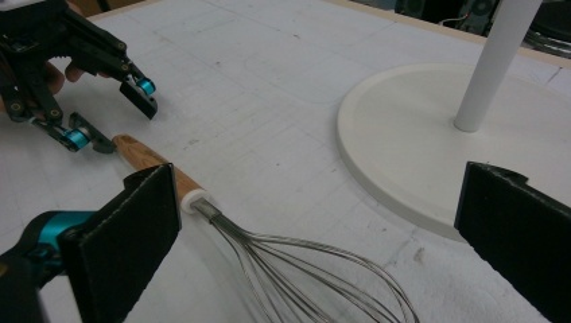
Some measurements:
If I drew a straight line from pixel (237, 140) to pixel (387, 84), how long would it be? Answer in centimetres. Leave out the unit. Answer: 15.6
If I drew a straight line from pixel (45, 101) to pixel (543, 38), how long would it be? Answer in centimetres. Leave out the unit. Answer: 118.4
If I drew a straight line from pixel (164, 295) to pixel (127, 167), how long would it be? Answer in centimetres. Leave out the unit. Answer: 12.3
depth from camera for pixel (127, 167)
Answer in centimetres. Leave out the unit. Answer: 24.6
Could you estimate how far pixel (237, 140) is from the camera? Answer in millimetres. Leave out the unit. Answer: 261
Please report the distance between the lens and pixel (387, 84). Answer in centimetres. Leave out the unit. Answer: 28.7
